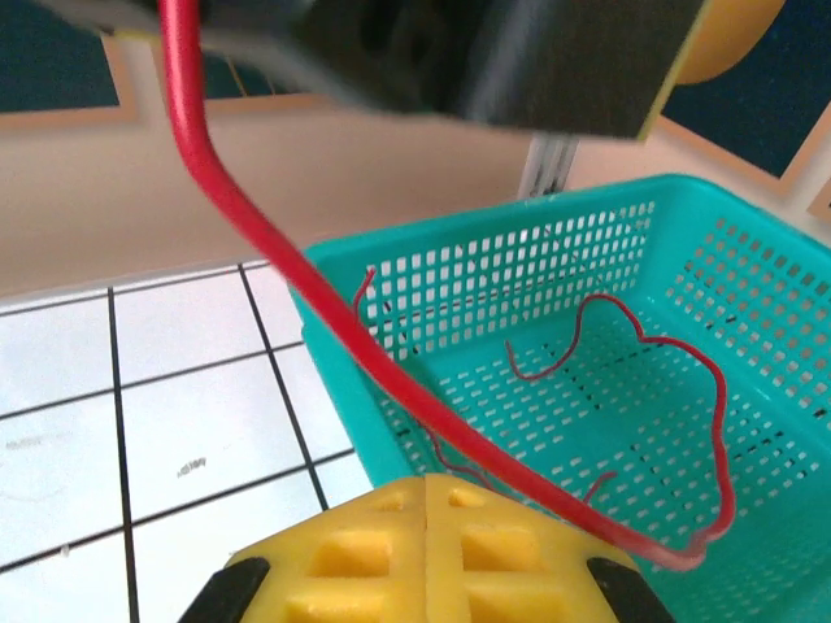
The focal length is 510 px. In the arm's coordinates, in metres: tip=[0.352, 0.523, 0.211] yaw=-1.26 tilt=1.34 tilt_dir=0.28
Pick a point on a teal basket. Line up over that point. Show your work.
Teal basket: pixel (714, 275)
Where the gripper would land: (426, 506)
Error right in the image ≈ 0.249 m
Error up in the image ≈ 0.282 m
Image right, in the arm's axes = (cos(yaw), sin(yaw)) = (cos(-1.26), sin(-1.26)) = (0.306, -0.952)
Image up, in the arm's axes = (-sin(yaw), cos(yaw)) = (0.952, 0.306)
Move = error right × image right + error up × image up = 0.249 × (0.306, -0.952) + 0.282 × (0.952, 0.306) = (0.345, -0.151) m
New position = tip + move = (0.352, 0.523) + (0.345, -0.151) = (0.697, 0.372) m
Length of the move = √(0.345² + (-0.151)²) = 0.377 m
Lined up to begin with (within 0.02 m)? 0.377 ≥ 0.02, so no
